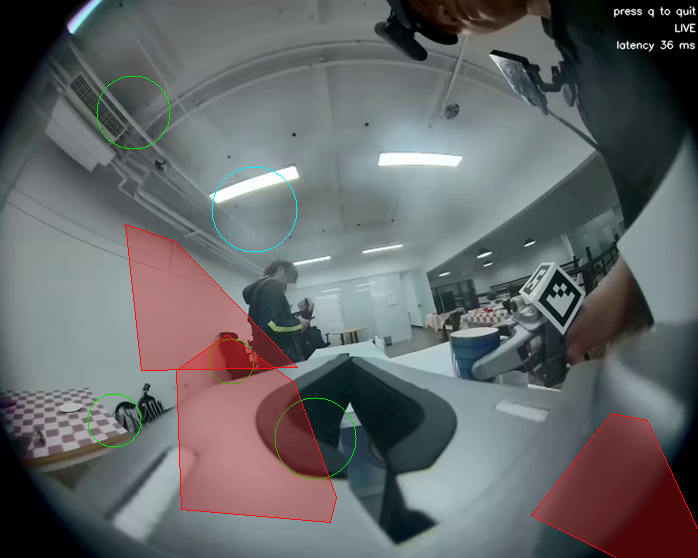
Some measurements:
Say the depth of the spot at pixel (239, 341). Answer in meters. approx. 2.57 m
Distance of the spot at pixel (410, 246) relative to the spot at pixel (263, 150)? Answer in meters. approx. 5.89 m
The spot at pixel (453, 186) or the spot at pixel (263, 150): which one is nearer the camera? the spot at pixel (263, 150)
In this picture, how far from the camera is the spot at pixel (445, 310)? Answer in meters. approx. 3.92 m
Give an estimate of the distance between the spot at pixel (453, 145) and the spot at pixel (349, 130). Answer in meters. approx. 2.03 m
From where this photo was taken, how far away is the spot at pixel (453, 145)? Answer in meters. approx. 2.35 m
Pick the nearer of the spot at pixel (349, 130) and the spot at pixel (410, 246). the spot at pixel (349, 130)
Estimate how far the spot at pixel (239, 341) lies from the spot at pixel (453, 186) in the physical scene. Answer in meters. approx. 5.92 m
